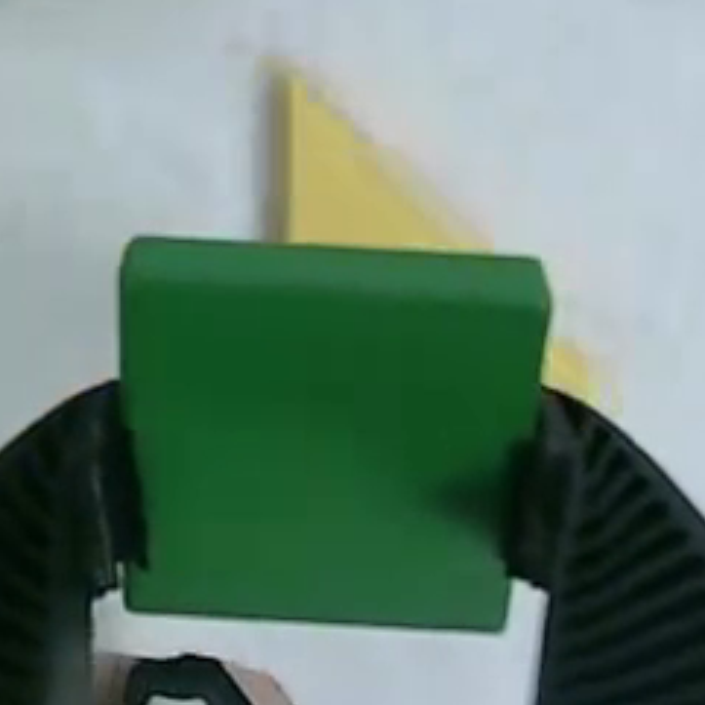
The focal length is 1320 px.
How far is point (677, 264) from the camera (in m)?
0.197
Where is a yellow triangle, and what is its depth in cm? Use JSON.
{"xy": [349, 197], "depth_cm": 19.1}
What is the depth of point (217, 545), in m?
0.132
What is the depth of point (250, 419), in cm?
12.4
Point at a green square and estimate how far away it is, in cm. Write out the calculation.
Position in the image: (329, 402)
Endpoints: (131, 424), (516, 445)
Size in the image = √((516 − 131)² + (445 − 424)²) = 386 px
Actual size ≈ 3.7 cm
Depth = focal length × actual size / size in the image = 1320 × 3.7 / 386 = 12.7 cm
